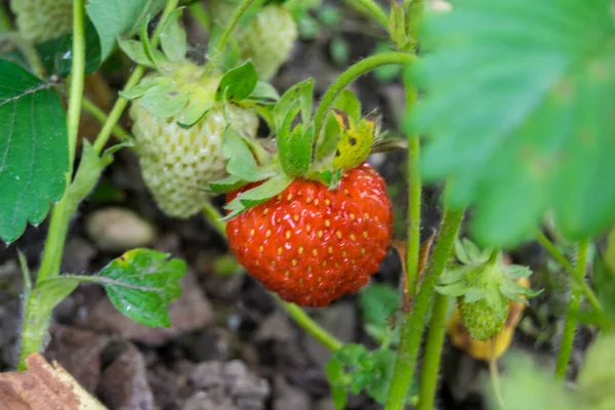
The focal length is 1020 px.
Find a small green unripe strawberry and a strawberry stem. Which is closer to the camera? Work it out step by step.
Small green unripe strawberry: pixel (185, 155), depth ≈ 19.0 cm
Strawberry stem: pixel (282, 303), depth ≈ 22.7 cm
Compare the depths: 19.0 < 22.7
Answer: small green unripe strawberry
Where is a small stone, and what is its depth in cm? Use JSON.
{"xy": [149, 335], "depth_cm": 23.4}
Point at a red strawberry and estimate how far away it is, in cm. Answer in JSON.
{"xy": [315, 237], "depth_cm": 17.7}
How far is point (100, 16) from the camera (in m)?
0.19
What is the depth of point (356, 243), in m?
0.18
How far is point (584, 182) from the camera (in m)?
0.12
